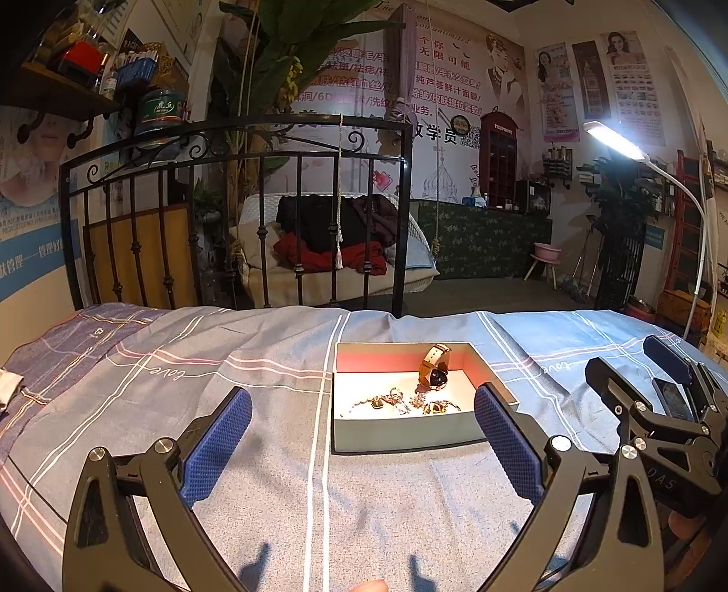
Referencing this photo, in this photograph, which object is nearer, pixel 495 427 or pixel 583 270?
pixel 495 427

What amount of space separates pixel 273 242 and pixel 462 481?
156.8cm

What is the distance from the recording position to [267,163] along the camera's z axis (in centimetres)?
206.6

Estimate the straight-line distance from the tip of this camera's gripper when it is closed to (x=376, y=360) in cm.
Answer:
25.9

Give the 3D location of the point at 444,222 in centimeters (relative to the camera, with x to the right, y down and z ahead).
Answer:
(73.3, -77.1, 238.6)

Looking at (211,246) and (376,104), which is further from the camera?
(376,104)

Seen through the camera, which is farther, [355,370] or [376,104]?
[376,104]

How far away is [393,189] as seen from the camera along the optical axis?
8.316ft

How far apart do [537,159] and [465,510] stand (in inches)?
152.18

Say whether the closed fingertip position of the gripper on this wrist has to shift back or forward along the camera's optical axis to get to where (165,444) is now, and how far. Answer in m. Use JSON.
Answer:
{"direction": "back", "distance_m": 0.070}

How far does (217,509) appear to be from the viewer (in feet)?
0.531

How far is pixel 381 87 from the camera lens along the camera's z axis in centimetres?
213.3

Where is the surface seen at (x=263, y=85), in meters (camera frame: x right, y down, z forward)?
(-0.660, -1.454, 1.319)

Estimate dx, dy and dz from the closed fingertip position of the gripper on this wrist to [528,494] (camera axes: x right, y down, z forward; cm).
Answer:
(4.7, 1.8, -7.5)

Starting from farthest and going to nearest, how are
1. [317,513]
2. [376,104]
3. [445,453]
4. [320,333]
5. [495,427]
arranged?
[376,104], [320,333], [445,453], [317,513], [495,427]

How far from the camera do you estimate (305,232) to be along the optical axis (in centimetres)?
144.7

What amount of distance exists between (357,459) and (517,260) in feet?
10.015

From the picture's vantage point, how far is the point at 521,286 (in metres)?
2.532

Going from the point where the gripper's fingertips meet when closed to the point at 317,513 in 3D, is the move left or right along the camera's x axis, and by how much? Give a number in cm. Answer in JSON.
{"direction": "left", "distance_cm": 3.7}

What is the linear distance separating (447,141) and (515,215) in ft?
3.504

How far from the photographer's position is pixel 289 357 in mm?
395

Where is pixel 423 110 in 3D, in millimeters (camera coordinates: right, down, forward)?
(615, -2031, 2328)

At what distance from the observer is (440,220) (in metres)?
2.370

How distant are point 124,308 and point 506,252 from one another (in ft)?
10.009

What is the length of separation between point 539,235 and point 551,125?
59.39 inches

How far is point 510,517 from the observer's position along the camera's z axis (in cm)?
16.5

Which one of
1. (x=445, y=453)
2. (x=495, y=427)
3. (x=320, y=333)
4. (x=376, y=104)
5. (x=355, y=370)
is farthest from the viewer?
(x=376, y=104)
